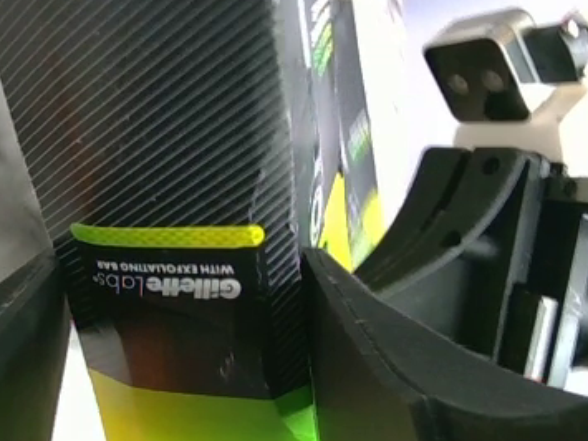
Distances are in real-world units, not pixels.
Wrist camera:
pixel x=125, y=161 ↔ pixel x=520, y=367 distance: 17.5 centimetres
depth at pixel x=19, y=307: 10.3 centimetres
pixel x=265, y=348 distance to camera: 12.7 centimetres
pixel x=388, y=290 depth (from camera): 23.1 centimetres
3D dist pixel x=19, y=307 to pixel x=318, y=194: 6.8 centimetres
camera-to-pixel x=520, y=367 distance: 23.6 centimetres
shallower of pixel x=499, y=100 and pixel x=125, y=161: pixel x=125, y=161
